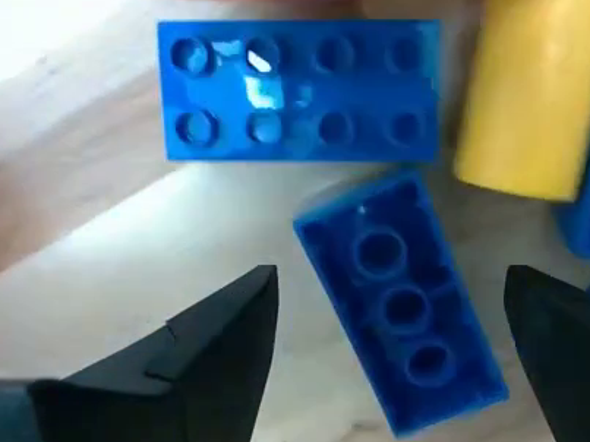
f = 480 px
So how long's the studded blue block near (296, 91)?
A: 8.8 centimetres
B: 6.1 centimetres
B

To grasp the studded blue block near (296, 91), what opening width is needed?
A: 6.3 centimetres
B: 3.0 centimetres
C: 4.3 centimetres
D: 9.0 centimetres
B

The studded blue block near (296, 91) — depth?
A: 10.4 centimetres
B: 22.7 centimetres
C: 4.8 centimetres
A

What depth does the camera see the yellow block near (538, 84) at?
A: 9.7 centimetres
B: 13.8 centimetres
A

